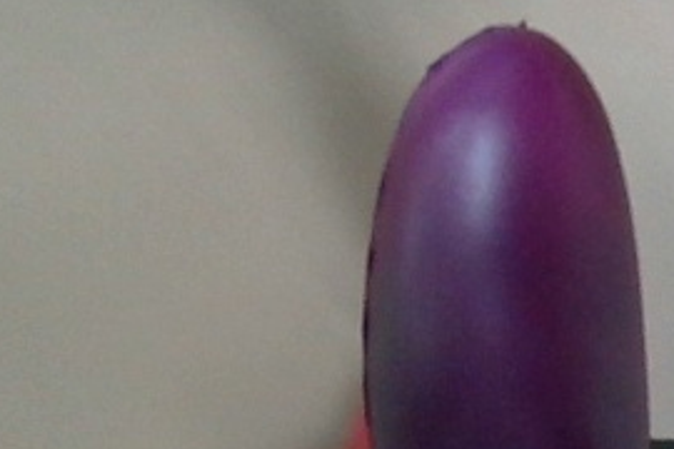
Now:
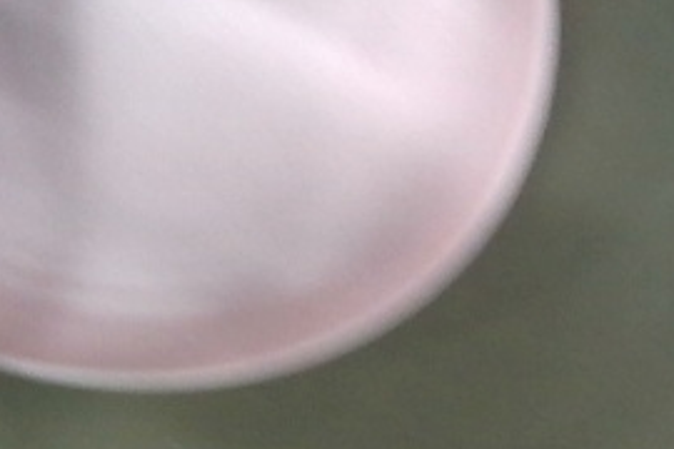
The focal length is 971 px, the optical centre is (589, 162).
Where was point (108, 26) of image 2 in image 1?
out of view
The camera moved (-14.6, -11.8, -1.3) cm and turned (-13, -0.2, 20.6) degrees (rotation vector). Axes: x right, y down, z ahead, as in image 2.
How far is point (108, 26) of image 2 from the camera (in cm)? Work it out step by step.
In image 1: out of view, so can't triangulate
Estimated depth ≈ 22.5 cm
